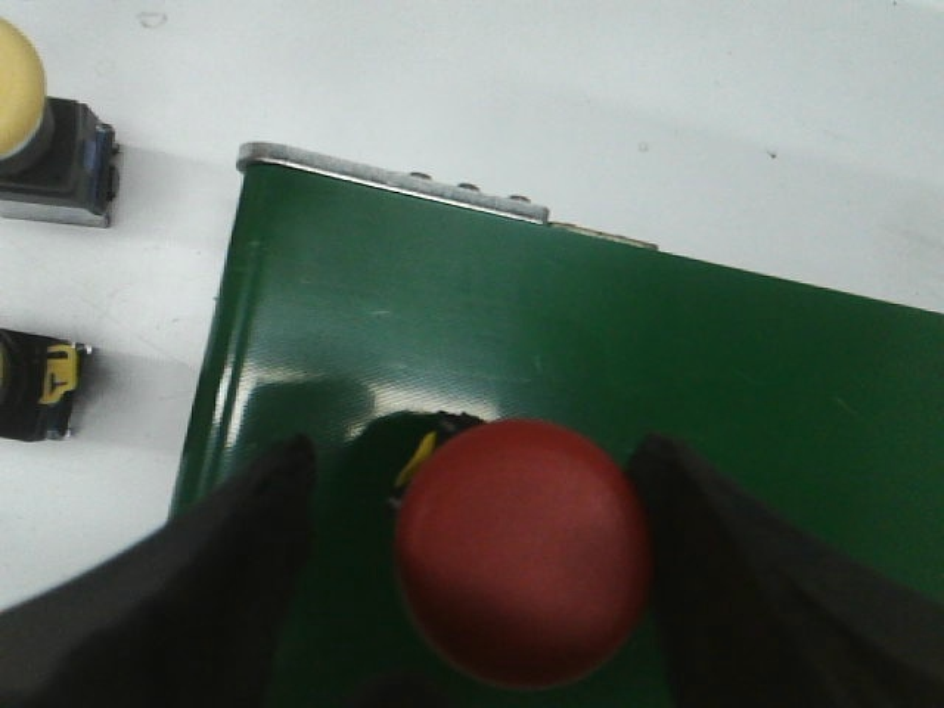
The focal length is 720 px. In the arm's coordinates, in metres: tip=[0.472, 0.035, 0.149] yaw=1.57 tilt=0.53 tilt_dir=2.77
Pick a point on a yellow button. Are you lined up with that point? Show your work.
Yellow button: pixel (21, 67)
Where the gripper would land: (471, 530)
Offset right in the image ≈ -0.096 m
Offset up in the image ≈ 0.097 m
Image right, in the arm's axes = (cos(yaw), sin(yaw)) = (cos(1.57), sin(1.57)) = (0.001, 1.000)
Image up, in the arm's axes = (-sin(yaw), cos(yaw)) = (-1.000, 0.001)
Move = offset right × image right + offset up × image up = -0.096 × (0.001, 1.000) + 0.097 × (-1.000, 0.001) = (-0.097, -0.096) m
Target = tip + move = (0.472, 0.035) + (-0.097, -0.096) = (0.375, -0.061) m
Distance to move = √((-0.097)² + (-0.096)²) = 0.136 m
Lined up (within 0.02 m)? 0.136 ≥ 0.02, so no
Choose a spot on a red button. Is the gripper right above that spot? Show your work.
Red button: pixel (525, 567)
Where the gripper would land: (471, 530)
Offset right in the image ≈ 0.006 m
Offset up in the image ≈ -0.003 m
Image right, in the arm's axes = (cos(yaw), sin(yaw)) = (cos(1.57), sin(1.57)) = (0.001, 1.000)
Image up, in the arm's axes = (-sin(yaw), cos(yaw)) = (-1.000, 0.001)
Move = offset right × image right + offset up × image up = 0.006 × (0.001, 1.000) + (-0.003) × (-1.000, 0.001) = (0.003, 0.006) m
Target = tip + move = (0.472, 0.035) + (0.003, 0.006) = (0.475, 0.041) m
Distance to move = √(0.003² + 0.006²) = 0.007 m
Lined up (within 0.02 m)? 0.007 < 0.02, so yes
